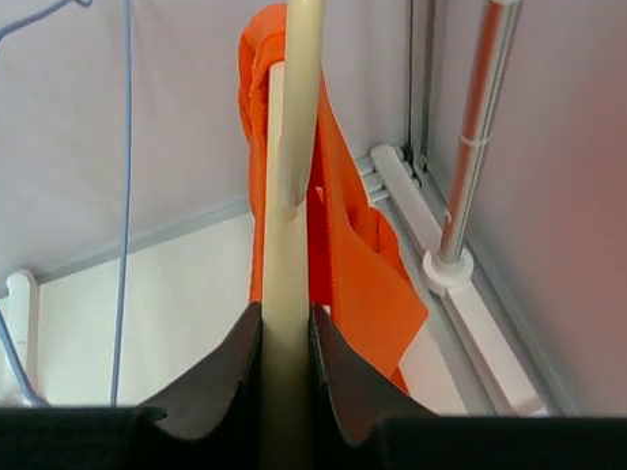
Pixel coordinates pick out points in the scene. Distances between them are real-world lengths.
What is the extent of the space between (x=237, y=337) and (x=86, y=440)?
82 millimetres

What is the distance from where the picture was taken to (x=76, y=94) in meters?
0.49

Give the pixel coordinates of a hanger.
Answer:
[295,163]

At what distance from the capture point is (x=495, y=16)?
0.31 meters

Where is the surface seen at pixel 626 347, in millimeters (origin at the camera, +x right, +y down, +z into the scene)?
(246, 88, 426)

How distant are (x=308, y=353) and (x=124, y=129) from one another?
490mm

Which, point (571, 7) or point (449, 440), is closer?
point (449, 440)

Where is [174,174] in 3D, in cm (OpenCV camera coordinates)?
(-16.5, -7.2, 62.6)

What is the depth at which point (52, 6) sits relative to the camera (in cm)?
42.3

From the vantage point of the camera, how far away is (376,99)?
641mm

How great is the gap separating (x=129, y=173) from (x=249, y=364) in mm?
546

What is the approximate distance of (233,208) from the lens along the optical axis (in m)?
0.70

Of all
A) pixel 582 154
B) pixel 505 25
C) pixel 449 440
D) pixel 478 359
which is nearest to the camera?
pixel 449 440

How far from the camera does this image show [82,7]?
434 mm

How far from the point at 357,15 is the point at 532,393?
412 millimetres

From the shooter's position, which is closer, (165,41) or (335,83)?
(165,41)

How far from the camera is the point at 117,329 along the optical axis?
0.64 metres

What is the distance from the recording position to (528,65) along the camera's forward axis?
42.5 centimetres
